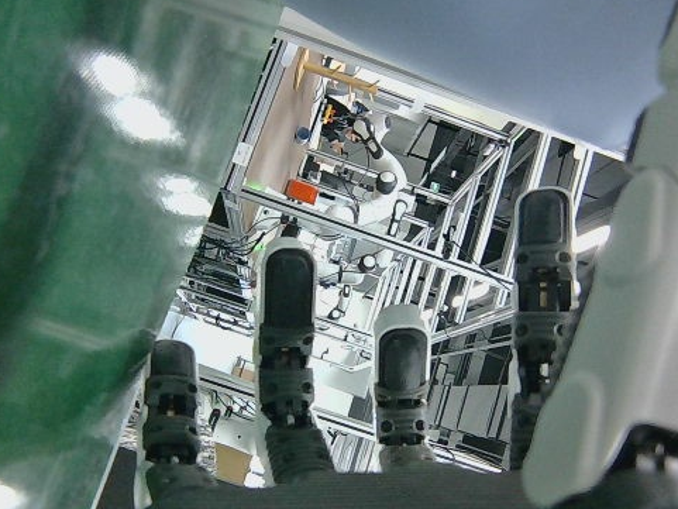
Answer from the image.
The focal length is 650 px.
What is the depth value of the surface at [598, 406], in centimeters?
Approximately 7.9cm.
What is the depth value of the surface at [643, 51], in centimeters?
Approximately 18.5cm.
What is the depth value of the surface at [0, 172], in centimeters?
Approximately 10.5cm.
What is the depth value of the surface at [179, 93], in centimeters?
Approximately 17.3cm.
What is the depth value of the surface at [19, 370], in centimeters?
Approximately 13.9cm.
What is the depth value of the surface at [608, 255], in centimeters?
Approximately 8.7cm.
